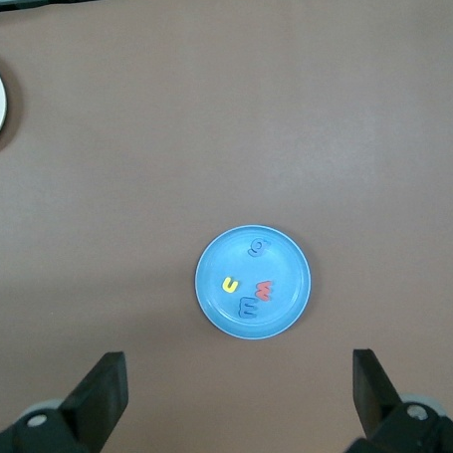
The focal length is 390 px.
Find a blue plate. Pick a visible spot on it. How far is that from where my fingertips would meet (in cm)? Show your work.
Where the fingertips would meet: at (240, 355), depth: about 16.4 cm
Blue plate: at (254, 273), depth: about 68.0 cm
Ahead = object depth - fingertip depth = 68.0 - 16.4 = 51.6 cm
Right of the fingertips: about -0.9 cm
Down from the fingertips: about 4.2 cm
Total distance = sqrt(ahead^2 + right^2 + down^2) = sqrt(51.6^2 + (-0.9)^2 + 4.2^2) = 51.8 cm
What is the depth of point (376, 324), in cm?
68.5
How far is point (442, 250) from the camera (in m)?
0.68
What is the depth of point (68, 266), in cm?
69.0
